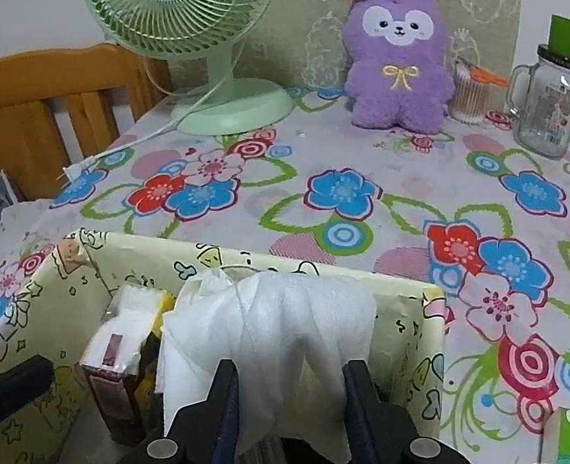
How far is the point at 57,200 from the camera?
41.2 cm

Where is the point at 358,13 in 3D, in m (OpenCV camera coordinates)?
(0.095, -0.290, 0.465)

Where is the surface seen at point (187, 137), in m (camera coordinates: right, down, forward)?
(-0.124, -0.123, 0.495)

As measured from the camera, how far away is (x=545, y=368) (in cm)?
22.1

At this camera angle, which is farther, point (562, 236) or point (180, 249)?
point (562, 236)

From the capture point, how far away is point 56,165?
79.0 centimetres

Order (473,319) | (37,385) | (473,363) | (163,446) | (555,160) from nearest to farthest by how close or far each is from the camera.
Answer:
(163,446) → (37,385) → (473,363) → (473,319) → (555,160)

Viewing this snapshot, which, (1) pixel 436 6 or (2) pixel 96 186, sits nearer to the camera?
(2) pixel 96 186

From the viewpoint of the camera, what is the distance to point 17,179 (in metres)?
0.837

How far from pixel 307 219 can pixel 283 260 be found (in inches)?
7.17

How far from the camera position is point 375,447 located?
0.252 feet

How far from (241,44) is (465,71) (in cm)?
34.3

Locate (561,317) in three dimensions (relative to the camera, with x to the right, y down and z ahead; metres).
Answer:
(0.214, 0.061, 0.251)

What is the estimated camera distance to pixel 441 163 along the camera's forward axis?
0.421 m

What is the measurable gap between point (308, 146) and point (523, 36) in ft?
1.264

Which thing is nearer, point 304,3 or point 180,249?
point 180,249

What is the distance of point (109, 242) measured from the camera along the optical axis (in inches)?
7.62

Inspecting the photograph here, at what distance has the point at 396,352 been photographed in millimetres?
177

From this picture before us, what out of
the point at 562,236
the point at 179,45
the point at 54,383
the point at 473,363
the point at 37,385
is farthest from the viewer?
the point at 179,45

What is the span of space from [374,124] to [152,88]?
0.380 metres

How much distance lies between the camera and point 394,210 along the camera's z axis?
35.5cm

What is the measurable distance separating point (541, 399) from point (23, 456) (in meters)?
0.309

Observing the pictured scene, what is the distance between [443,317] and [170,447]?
0.115m
